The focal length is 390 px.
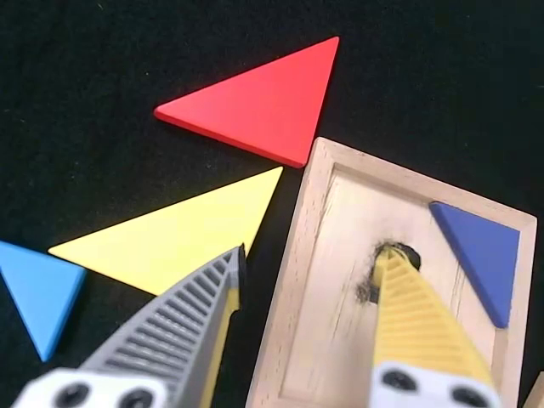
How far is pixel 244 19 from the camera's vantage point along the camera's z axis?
0.179 metres

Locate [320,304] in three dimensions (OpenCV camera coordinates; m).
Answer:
(0.024, 0.044, 0.162)

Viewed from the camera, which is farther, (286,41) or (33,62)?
(286,41)

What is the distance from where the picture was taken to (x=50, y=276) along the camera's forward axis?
0.448 feet

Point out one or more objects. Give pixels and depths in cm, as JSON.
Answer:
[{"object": "yellow triangle", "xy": [174, 233], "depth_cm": 14.9}, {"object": "light blue triangle", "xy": [39, 289], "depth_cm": 13.5}]

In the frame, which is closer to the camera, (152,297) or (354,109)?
(152,297)

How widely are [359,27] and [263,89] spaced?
65 mm

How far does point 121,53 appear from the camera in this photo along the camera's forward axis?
0.540ft

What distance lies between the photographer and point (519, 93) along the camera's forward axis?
206 millimetres

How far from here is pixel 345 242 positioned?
0.556ft

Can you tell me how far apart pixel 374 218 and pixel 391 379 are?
0.101m

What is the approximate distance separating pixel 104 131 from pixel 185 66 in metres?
0.045

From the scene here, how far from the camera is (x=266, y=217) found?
0.544 ft

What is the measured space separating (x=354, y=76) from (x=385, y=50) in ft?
0.077

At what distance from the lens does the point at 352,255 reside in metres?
0.169

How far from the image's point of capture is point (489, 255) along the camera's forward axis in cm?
17.8

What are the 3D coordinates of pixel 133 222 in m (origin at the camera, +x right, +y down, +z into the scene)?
(-0.049, 0.009, 0.147)

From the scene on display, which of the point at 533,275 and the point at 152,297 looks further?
the point at 533,275
